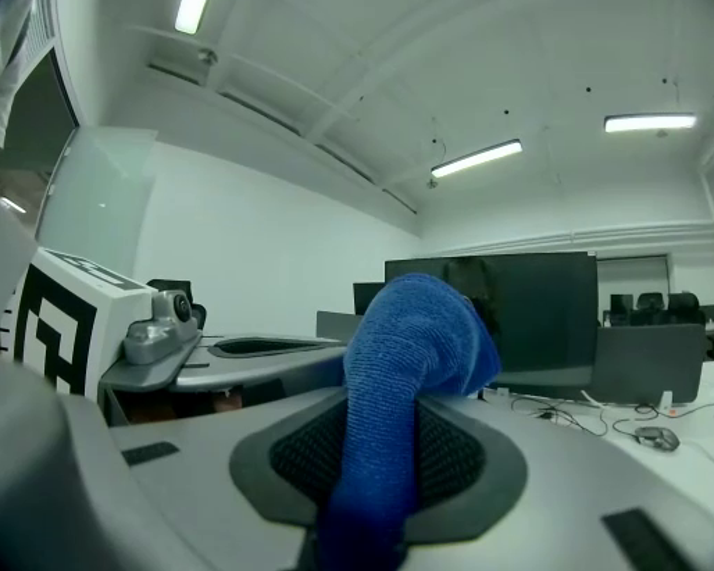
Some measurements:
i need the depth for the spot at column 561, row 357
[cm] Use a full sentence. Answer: The camera is separated from the spot at column 561, row 357 by 37 cm.
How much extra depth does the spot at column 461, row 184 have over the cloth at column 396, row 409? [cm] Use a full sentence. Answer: Taking the cloth at column 396, row 409 as the reference, the spot at column 461, row 184 is farther away by 325 cm.
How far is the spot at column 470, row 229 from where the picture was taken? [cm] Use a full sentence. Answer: The distance between the camera and the spot at column 470, row 229 comes out to 330 cm.
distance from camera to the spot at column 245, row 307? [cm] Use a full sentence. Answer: The spot at column 245, row 307 appears at a camera distance of 204 cm.
